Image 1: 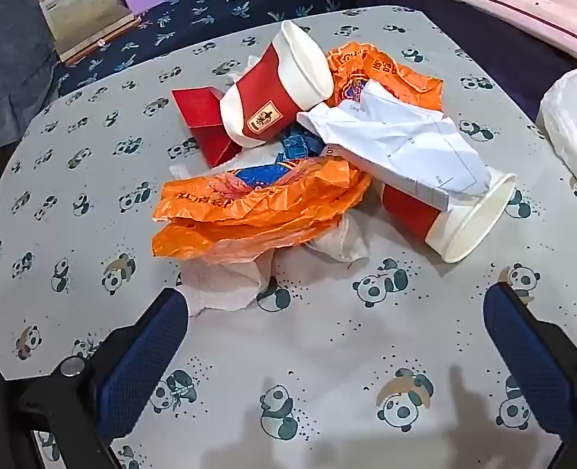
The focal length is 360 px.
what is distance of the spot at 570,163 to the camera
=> ~22.8 centimetres.
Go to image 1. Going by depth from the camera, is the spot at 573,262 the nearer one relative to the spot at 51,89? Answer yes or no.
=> Yes.
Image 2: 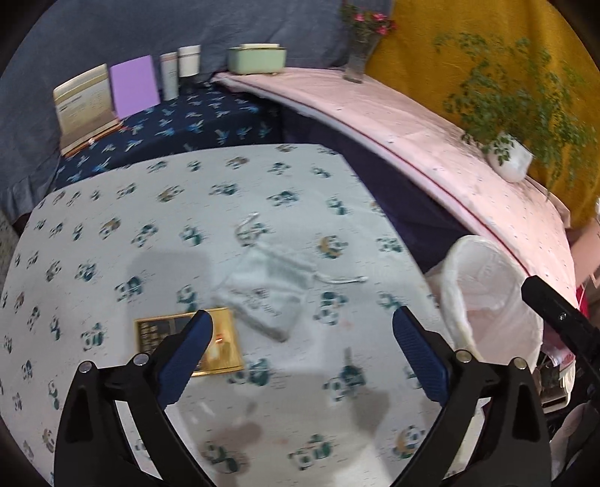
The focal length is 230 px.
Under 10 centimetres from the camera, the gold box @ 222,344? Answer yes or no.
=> No.
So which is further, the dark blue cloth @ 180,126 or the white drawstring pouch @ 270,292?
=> The dark blue cloth.
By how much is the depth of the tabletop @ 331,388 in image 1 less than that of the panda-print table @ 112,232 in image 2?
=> 3.1 centimetres.
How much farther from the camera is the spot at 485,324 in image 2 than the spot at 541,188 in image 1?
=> 10.1 centimetres.
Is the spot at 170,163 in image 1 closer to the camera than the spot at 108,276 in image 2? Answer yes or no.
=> No.
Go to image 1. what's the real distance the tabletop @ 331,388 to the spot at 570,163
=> ~25.3 centimetres.
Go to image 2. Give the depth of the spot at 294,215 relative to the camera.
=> ~28.1 centimetres.
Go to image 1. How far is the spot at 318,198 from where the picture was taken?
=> ~18.9 centimetres.
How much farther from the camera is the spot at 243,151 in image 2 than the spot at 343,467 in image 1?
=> 19.3 centimetres.
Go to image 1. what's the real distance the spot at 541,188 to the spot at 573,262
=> ~6.8 centimetres.
